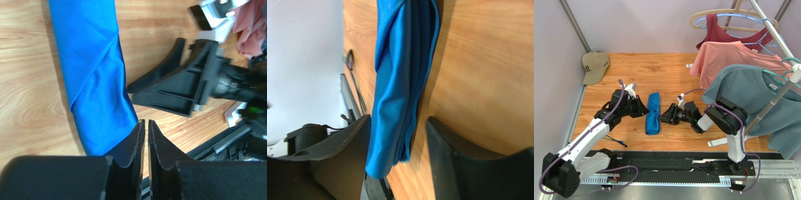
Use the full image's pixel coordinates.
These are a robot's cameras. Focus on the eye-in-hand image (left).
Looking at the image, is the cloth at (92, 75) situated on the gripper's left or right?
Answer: left
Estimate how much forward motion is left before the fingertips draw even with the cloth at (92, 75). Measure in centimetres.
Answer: 9.5 centimetres
